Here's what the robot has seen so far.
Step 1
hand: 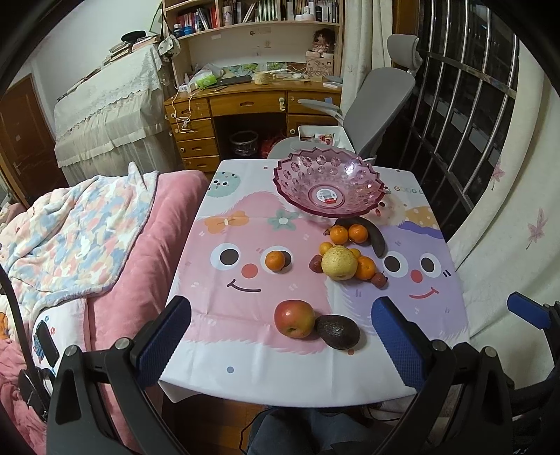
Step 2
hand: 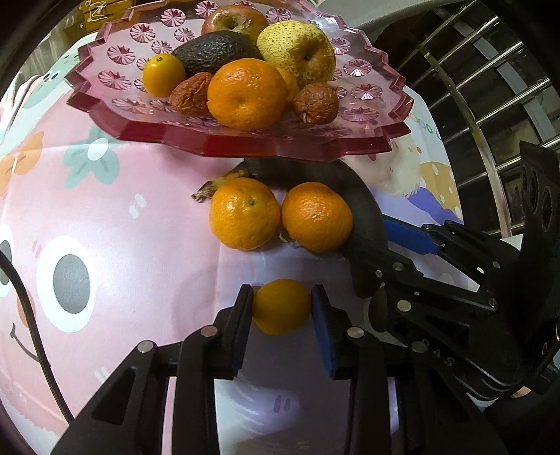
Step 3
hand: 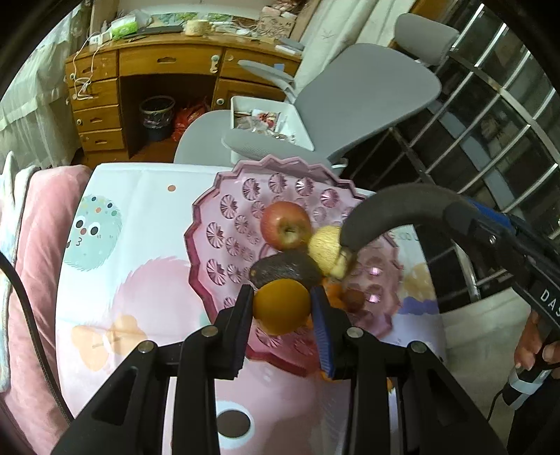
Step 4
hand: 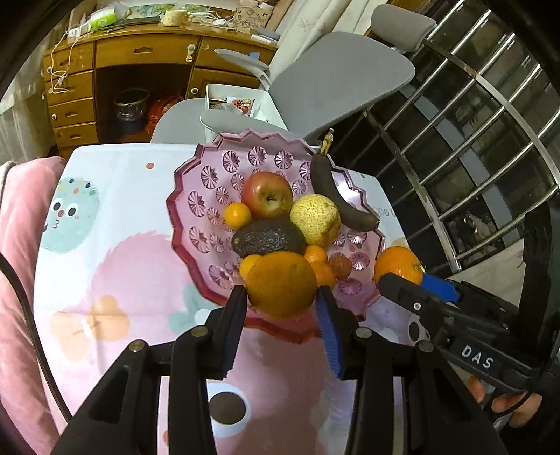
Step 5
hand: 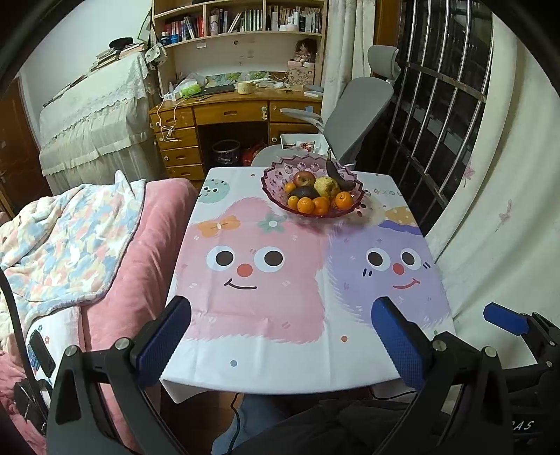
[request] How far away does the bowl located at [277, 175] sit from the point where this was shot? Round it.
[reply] The z-distance from the camera to the bowl located at [277, 175] is 61 cm.
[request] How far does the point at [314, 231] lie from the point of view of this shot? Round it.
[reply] The point at [314, 231] appears at a camera distance of 54 cm.
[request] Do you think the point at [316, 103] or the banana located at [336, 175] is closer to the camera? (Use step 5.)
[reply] Comparing the point at [316, 103] with the banana located at [336, 175], the nearer to the camera is the banana located at [336, 175].
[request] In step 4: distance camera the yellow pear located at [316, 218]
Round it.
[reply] The yellow pear located at [316, 218] appears at a camera distance of 25 cm.
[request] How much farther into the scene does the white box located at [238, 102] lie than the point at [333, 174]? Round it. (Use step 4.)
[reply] The white box located at [238, 102] sits deeper in the scene than the point at [333, 174], by 36 cm.
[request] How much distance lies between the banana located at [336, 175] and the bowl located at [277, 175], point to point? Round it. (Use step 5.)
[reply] The real-world distance between the banana located at [336, 175] and the bowl located at [277, 175] is approximately 17 cm.
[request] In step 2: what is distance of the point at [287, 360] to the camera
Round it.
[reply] The camera depth at the point at [287, 360] is 13 cm.
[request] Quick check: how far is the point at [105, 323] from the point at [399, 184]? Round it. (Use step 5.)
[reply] The straight-line distance between the point at [105, 323] and the point at [399, 184] is 127 cm.
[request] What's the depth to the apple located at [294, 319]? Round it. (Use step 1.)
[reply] Relative to the camera, the apple located at [294, 319] sits at a depth of 32 cm.
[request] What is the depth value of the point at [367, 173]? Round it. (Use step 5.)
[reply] The point at [367, 173] appears at a camera distance of 72 cm.
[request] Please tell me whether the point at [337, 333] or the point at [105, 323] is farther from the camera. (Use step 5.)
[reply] Comparing the point at [337, 333] with the point at [105, 323], the object at greater depth is the point at [105, 323].
